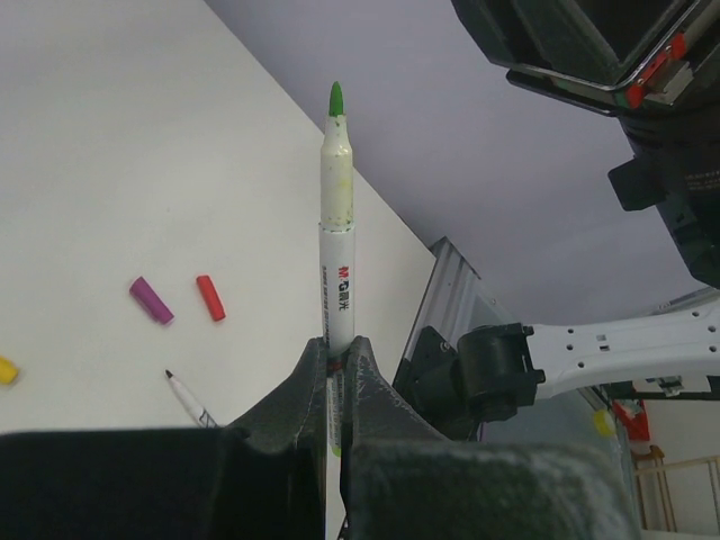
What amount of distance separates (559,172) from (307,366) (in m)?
0.584

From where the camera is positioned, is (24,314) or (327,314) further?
(24,314)

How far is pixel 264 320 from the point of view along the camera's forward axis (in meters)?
0.424

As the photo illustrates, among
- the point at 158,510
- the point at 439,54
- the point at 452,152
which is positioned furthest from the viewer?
the point at 452,152

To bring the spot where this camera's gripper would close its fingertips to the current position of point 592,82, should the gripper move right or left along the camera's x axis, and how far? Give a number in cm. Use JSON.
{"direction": "right", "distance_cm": 6.9}

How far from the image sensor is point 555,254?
0.674 meters

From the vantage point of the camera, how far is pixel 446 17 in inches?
20.85

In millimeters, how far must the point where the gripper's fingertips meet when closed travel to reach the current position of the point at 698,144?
157

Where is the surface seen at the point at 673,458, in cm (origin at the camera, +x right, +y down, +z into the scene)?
(147.2, 88.3, 207.0)

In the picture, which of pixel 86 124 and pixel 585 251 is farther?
pixel 585 251

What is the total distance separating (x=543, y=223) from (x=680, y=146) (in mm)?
499

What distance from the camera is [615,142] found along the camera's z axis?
0.553 m

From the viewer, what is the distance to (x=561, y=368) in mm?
406

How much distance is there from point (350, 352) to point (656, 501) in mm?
2430

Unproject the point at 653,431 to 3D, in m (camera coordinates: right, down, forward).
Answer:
(1.495, 0.820, 2.251)

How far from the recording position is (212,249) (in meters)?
0.416

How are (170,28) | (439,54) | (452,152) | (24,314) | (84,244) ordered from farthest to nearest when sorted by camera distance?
(452,152) > (439,54) > (170,28) > (84,244) > (24,314)

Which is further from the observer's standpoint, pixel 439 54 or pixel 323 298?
pixel 439 54

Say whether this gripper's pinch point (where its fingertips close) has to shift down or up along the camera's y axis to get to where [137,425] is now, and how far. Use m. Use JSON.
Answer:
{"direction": "down", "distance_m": 0.083}

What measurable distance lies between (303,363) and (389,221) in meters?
0.547

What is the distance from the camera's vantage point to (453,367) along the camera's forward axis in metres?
0.474

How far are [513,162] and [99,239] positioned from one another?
1.679 feet

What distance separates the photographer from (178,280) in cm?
37.8

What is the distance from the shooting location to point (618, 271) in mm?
659

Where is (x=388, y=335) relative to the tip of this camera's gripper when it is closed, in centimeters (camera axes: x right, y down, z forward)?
(3.6, 5.2, 39.3)

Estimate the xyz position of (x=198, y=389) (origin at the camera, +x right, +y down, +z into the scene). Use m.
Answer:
(-0.134, 0.093, 0.349)

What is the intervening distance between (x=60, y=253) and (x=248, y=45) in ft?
1.433
